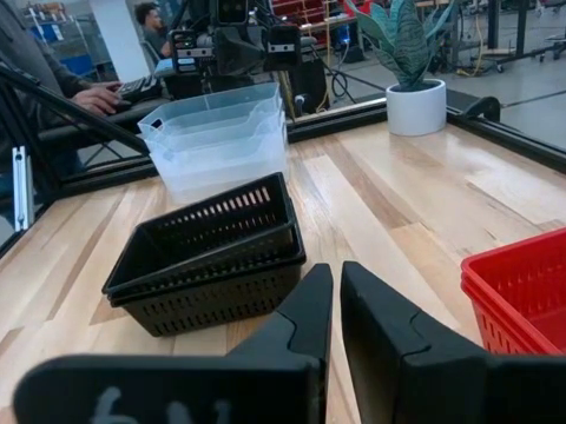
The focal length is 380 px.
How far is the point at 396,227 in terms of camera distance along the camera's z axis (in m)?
0.403

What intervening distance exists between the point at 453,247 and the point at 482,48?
14.347 ft

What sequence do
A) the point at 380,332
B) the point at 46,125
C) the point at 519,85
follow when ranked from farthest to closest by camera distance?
the point at 519,85 > the point at 46,125 > the point at 380,332

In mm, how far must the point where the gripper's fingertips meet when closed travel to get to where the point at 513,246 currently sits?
172

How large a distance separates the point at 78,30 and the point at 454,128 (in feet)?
15.008

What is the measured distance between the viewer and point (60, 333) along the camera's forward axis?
0.370 meters

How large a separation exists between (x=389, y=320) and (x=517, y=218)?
1.211 ft

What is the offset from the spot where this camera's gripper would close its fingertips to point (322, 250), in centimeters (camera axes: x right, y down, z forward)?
(2.7, 2.1, 29.0)

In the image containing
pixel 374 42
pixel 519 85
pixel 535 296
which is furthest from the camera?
pixel 519 85

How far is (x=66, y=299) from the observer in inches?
16.63

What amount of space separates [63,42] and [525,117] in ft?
14.668

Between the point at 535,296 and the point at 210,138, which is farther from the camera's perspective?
the point at 210,138

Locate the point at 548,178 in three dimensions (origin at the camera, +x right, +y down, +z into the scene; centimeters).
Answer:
(30.9, -3.9, 42.8)

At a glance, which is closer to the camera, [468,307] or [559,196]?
[468,307]

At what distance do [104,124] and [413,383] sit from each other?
2.574 feet

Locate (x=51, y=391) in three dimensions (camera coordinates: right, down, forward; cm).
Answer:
(-2.2, 1.7, 3.6)

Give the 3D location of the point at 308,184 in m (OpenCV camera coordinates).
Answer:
(0.038, -0.041, 0.563)

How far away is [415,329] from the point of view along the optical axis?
2.58 inches

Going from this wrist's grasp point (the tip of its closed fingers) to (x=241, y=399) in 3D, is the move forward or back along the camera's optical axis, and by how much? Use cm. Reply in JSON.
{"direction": "back", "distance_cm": 7.3}

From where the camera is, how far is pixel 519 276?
0.765 ft

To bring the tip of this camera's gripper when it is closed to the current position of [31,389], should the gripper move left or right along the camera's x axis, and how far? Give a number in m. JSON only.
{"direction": "left", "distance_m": 0.038}

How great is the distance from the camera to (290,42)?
0.558m

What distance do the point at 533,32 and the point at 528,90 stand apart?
137.8 centimetres

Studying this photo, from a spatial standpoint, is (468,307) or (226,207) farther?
(226,207)

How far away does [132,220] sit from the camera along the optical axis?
0.576 m

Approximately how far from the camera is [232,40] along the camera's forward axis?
506 mm

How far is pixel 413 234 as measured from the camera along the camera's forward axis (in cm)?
38.6
